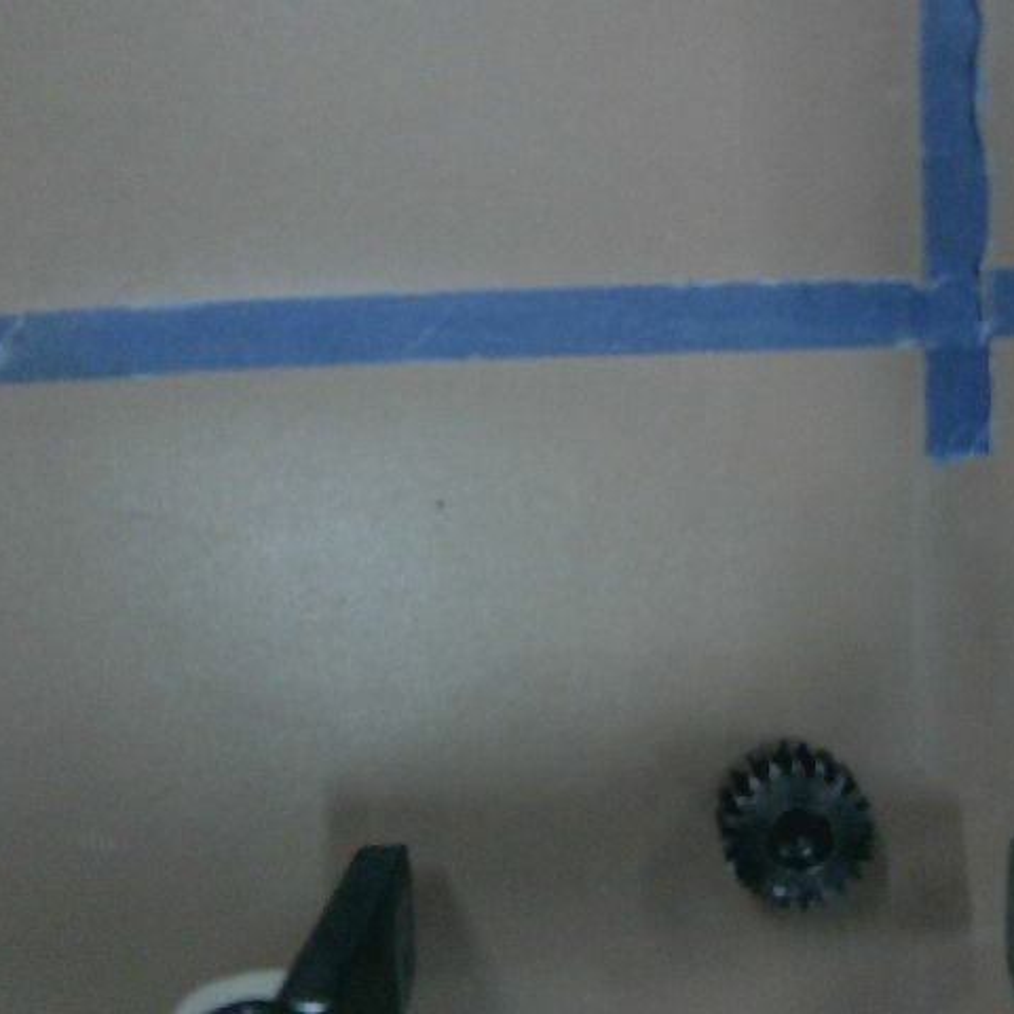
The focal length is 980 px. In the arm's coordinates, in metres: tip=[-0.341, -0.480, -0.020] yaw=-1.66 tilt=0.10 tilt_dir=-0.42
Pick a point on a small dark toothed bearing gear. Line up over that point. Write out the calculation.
Small dark toothed bearing gear: at (797, 829)
Spot straight below the gripper: (702, 862)
Error right in the picture ≈ 0.012 m
Error up in the picture ≈ 0.011 m
Picture right, in the arm's axes = (cos(yaw), sin(yaw)) = (cos(-1.66), sin(-1.66)) = (-0.089, -0.996)
Picture up, in the arm's axes = (-sin(yaw), cos(yaw)) = (0.996, -0.089)
Move = error right · picture right + error up · picture up = 0.012 · (-0.089, -0.996) + 0.011 · (0.996, -0.089) = (0.010, -0.013) m
Target = tip + move = (-0.341, -0.480) + (0.010, -0.013) = (-0.331, -0.493) m
Length of the move = √(0.010² + (-0.013)²) = 0.016 m
Lined up before the move (within 0.02 m)? 0.016 < 0.02, so yes
